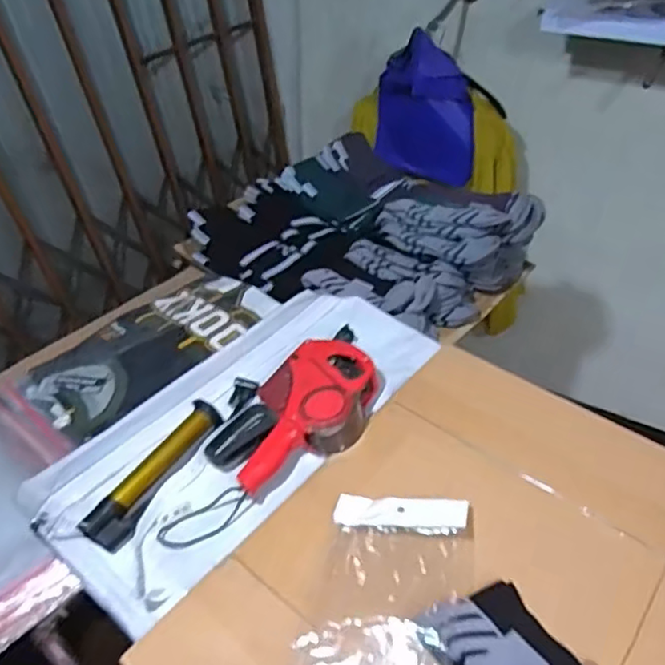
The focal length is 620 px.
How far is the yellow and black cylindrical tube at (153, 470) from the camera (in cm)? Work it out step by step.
Opposite edges: (217, 410), (93, 542)
True size: about 20.4 cm
Size in pixels = sqrt((217 - 93)^2 + (542 - 410)^2) = 181 px
Distance = focal length * true size / size in pixels = 620 * 20.4 / 181 = 69.9 cm
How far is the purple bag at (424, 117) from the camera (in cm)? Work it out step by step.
Opposite edges: (423, 29), (414, 176)
True size: about 34.5 cm
Size in pixels = sqrt((423 - 414)^2 + (176 - 29)^2) = 147 px
Distance = focal length * true size / size in pixels = 620 * 34.5 / 147 = 145.5 cm
